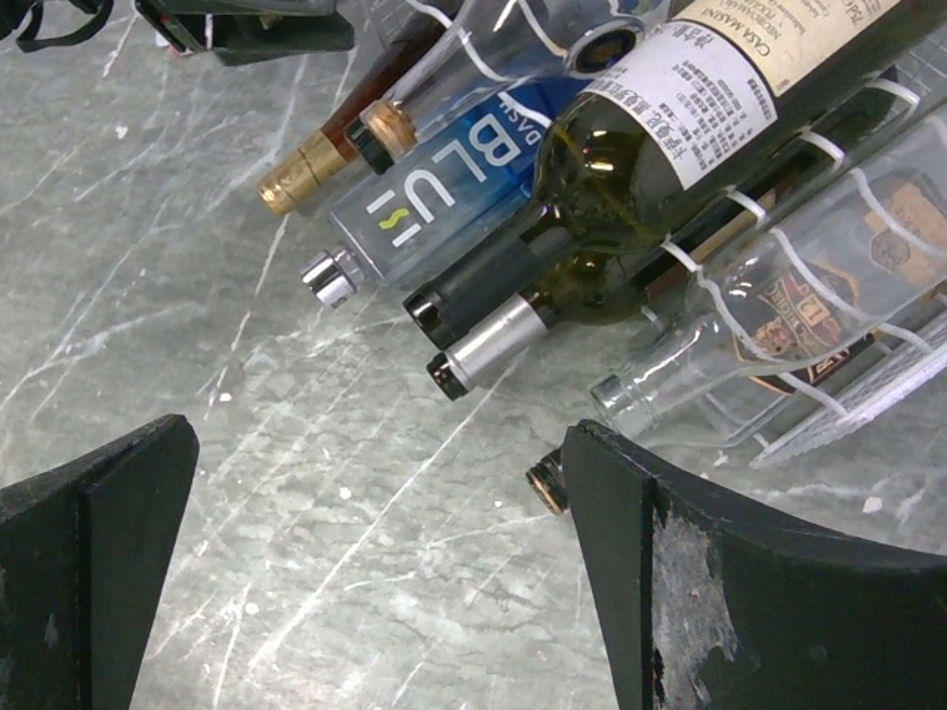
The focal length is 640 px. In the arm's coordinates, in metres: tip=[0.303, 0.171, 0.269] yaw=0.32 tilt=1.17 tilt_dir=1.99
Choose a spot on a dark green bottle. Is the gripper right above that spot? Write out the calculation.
Dark green bottle: at (651, 148)
Where the gripper would land: (492, 500)
Gap right in the image: about 0.083 m
Gap up in the image: about 0.122 m
Image right, in the arm's axes = (cos(yaw), sin(yaw)) = (cos(0.32), sin(0.32)) = (0.949, 0.315)
Image up, in the arm's axes = (-sin(yaw), cos(yaw)) = (-0.315, 0.949)
Move = gap right * image right + gap up * image up = 0.083 * (0.949, 0.315) + 0.122 * (-0.315, 0.949) = (0.040, 0.142) m
New position = tip + move = (0.303, 0.171) + (0.040, 0.142) = (0.343, 0.313) m
Distance to move = sqrt(0.040^2 + 0.142^2) = 0.148 m
Lined up (within 0.02 m)? 0.148 >= 0.02, so no
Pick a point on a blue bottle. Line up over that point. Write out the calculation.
Blue bottle: at (474, 172)
Where the gripper would land: (492, 500)
Gap right in the image: about 0.003 m
Gap up in the image: about 0.181 m
Image right, in the arm's axes = (cos(yaw), sin(yaw)) = (cos(0.32), sin(0.32)) = (0.949, 0.315)
Image up, in the arm's axes = (-sin(yaw), cos(yaw)) = (-0.315, 0.949)
Move = gap right * image right + gap up * image up = 0.003 * (0.949, 0.315) + 0.181 * (-0.315, 0.949) = (-0.054, 0.173) m
New position = tip + move = (0.303, 0.171) + (-0.054, 0.173) = (0.249, 0.344) m
Distance to move = sqrt((-0.054)^2 + 0.173^2) = 0.181 m
Already lined up (within 0.02 m)? 0.181 >= 0.02, so no
